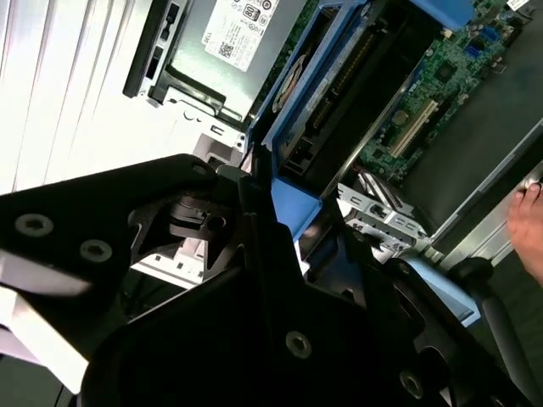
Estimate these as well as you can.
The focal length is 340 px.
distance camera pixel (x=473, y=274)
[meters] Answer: Pixel (x=473, y=274) is at a depth of 0.586m.
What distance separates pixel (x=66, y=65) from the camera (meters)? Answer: In this image, the depth of pixel (x=66, y=65) is roughly 0.423m.
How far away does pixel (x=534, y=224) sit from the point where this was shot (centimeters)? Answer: Pixel (x=534, y=224) appears at a camera distance of 49.5cm.
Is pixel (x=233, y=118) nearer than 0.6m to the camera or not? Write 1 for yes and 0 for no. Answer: 1
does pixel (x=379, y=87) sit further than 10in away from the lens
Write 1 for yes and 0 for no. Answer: 0
